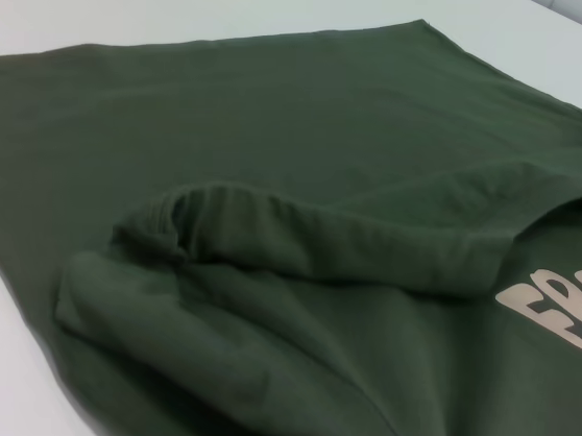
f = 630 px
The distance between the lens and pixel 225,182 is 36 cm.
From the viewpoint of this photo, pixel 70,324 is 25 cm away.
The straight-line distance between pixel 295,361 and pixel 70,324 is 9 cm.
The range from the camera to pixel 86,67 is 44 cm.
Of pixel 275,53 and pixel 571,9, the one farther from the camera is pixel 571,9.
The camera sees pixel 382,394 at a depth of 26 cm.
